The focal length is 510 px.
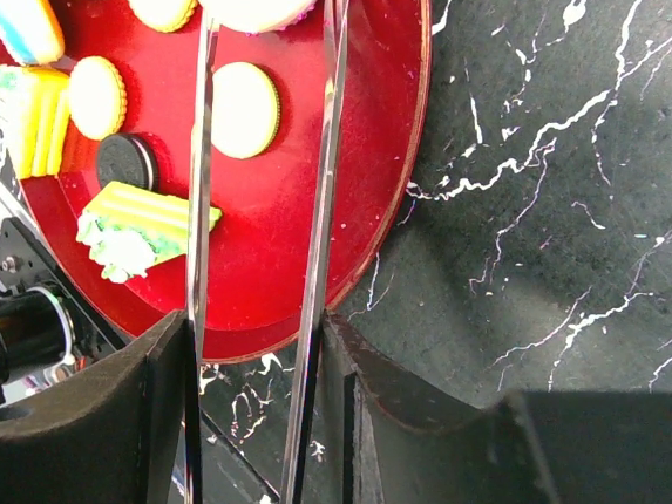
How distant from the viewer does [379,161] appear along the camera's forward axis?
0.715 feet

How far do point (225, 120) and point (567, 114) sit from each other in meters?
0.146

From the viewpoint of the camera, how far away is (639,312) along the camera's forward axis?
187 mm

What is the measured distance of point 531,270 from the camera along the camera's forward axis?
202 mm

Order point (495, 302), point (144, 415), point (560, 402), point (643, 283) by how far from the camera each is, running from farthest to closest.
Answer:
point (495, 302)
point (643, 283)
point (144, 415)
point (560, 402)

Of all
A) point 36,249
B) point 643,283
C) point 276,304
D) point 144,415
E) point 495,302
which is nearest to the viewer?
point 144,415

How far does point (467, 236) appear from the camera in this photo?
0.211m

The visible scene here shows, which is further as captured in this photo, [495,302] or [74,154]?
[74,154]

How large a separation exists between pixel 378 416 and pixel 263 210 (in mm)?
195

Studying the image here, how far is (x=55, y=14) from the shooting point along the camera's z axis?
30.1 cm

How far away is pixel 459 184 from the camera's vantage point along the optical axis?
8.20 inches

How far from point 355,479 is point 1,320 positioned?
345 millimetres

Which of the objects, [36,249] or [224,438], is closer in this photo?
[224,438]

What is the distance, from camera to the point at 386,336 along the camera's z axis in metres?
0.241

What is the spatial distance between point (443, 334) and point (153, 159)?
18.3 centimetres

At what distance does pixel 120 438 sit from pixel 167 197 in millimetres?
211

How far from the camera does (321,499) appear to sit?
286 mm

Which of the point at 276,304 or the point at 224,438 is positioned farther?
the point at 224,438

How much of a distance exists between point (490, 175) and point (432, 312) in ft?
0.207

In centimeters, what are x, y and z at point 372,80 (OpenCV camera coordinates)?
(1.4, -7.0, 21.1)

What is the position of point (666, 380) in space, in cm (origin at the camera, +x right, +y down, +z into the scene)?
(11.3, 4.4, 18.7)

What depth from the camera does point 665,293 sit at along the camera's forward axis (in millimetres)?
182

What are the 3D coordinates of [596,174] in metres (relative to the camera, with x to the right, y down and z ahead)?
(0.088, -0.027, 0.184)
